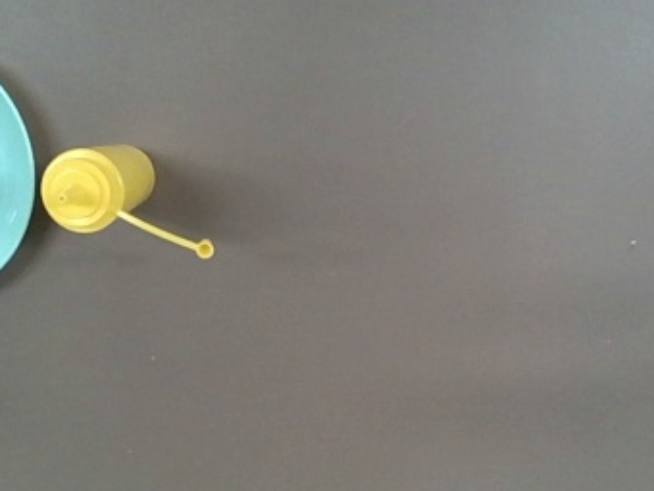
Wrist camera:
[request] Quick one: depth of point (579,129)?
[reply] 56.7 centimetres
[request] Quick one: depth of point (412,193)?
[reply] 56.6 centimetres
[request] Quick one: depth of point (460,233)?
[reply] 57.4 centimetres
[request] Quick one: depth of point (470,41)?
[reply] 55.1 centimetres
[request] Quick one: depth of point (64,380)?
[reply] 57.4 centimetres
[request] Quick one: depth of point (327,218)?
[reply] 56.5 centimetres
